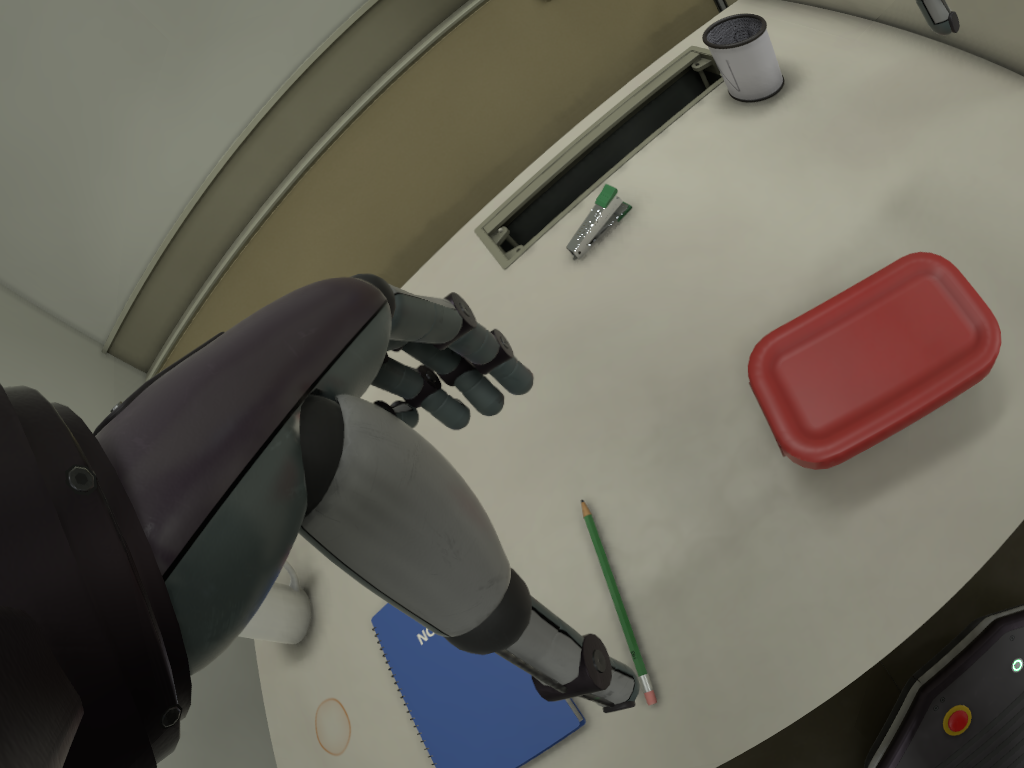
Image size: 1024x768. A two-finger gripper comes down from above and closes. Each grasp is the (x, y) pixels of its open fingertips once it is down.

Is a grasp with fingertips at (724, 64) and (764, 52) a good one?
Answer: No

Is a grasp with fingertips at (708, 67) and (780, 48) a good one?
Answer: Yes

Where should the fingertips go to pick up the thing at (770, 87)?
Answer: [[707, 60], [777, 40]]

